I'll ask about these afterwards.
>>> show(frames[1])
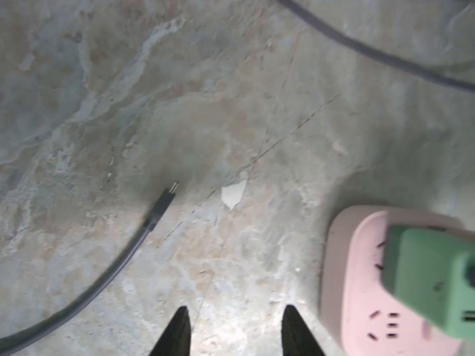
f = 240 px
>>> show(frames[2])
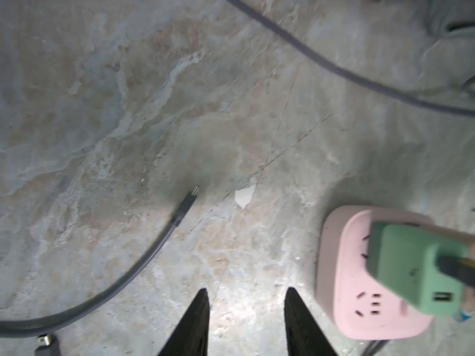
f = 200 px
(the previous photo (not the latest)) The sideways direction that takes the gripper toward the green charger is right.
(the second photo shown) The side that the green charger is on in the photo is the right.
